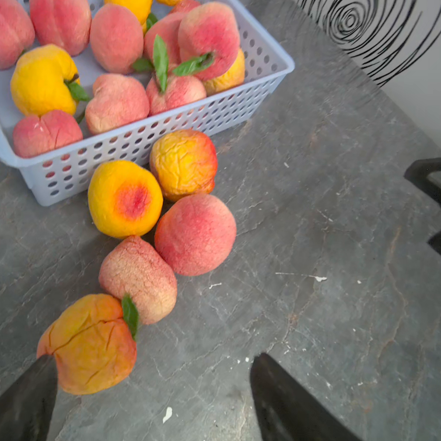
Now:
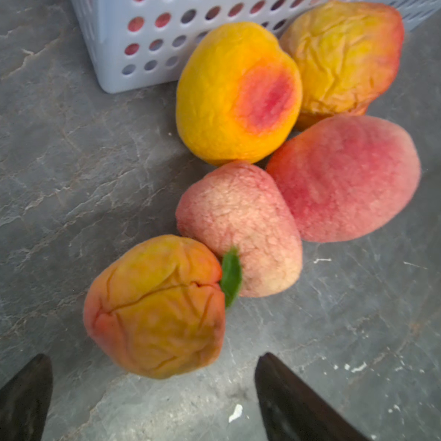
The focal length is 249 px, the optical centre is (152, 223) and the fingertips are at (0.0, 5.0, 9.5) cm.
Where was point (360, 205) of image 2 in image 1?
[200, 250]
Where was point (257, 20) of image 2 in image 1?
[128, 151]
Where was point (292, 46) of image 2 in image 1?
[153, 160]
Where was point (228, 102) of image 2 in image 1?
[111, 207]
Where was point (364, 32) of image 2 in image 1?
[186, 150]
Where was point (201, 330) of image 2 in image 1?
[108, 350]
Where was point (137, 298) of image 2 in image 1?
[68, 340]
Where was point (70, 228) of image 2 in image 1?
[27, 304]
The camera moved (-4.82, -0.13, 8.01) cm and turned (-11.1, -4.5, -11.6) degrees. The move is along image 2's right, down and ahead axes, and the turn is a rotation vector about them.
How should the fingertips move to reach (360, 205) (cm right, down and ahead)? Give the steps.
Match in image 1: (200, 250)
Lens distortion: small
Corrected for the turn = (200, 250) rotated by (11.1, 4.5, 11.6) degrees = (219, 213)
Parallax in x = 219 - 360 = -141 px
Pixels from centre = 219 - 152 = 67 px
Depth = (focal length * move right - pixels from centre * move ahead) / parallax = (249 * (-4.82) - 67 * 8.01) / (-141) = (-1200.18 - 536.67) / (-141) = -1736.85 / (-141) = 12.3 cm
Right of the camera = (x - centre x) * depth / focal length = (360 - 152) * 12.3 / 249 = 10.3 cm
Down from the camera = (y - centre y) * depth / focal length = (205 - 223) * 12.3 / 249 = -0.9 cm
Offset = (right, down, depth) - fingertips = (10.3, -0.9, 12.3) - (0.0, 5.0, 9.5) = (10.3, -5.9, 2.8) cm
Between the fingers? no
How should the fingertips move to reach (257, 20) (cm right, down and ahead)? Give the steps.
Match in image 1: (128, 151)
Lens distortion: small
Corrected for the turn = (128, 151) rotated by (11.1, 4.5, 11.6) degrees = (168, 94)
Parallax in x = 168 - 257 = -89 px
Pixels from centre = 168 - 152 = 16 px
Depth = (focal length * move right - pixels from centre * move ahead) / parallax = (249 * (-4.82) - 16 * 8.01) / (-89) = (-1200.18 - 128.16) / (-89) = -1328.34 / (-89) = 14.9 cm
Right of the camera ≈ 6.3 cm
Down from the camera ≈ -11.4 cm
Offset = (right, down, depth) - fingertips = (6.3, -11.4, 14.9) - (0.0, 5.0, 9.5) = (6.3, -16.4, 5.4) cm
Between the fingers? no
